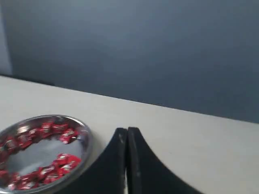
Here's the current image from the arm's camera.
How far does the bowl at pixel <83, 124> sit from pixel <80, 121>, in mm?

17

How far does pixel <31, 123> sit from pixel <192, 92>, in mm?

622

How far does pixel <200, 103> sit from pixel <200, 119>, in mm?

276

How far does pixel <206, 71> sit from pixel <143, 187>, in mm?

794

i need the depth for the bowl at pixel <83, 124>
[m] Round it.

0.50

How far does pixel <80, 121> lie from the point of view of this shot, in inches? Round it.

20

